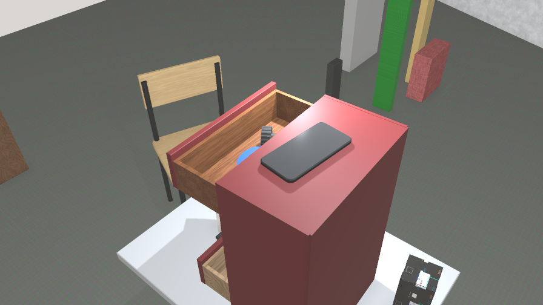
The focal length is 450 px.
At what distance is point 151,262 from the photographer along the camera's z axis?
1181 millimetres

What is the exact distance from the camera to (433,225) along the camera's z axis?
98.26 inches

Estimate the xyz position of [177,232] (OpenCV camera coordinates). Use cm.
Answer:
(-26.4, 22.5, 126.0)

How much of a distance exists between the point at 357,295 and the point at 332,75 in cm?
169.1

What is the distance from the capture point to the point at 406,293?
0.937 m

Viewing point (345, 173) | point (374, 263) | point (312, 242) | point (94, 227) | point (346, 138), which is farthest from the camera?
point (94, 227)

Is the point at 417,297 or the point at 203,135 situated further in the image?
the point at 417,297

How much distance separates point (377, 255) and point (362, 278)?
0.222 feet

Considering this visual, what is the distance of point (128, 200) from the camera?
2.677m

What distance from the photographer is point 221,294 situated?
983mm

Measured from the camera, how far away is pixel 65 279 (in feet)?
7.398

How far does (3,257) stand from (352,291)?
2126 mm

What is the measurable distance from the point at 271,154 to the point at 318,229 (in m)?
0.171

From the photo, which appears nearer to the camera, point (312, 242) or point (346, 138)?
point (312, 242)

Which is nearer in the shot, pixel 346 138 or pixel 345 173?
pixel 345 173

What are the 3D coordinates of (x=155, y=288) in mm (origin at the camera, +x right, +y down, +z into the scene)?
(-295, 346, 1134)

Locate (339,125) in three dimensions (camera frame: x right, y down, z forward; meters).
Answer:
(0.126, -0.050, 0.832)

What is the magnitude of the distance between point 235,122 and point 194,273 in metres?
0.472

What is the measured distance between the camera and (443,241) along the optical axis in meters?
2.407

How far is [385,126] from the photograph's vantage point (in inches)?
32.57

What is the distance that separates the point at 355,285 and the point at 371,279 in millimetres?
135

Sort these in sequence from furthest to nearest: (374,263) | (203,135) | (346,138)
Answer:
(374,263)
(203,135)
(346,138)

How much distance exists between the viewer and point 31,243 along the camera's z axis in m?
2.437
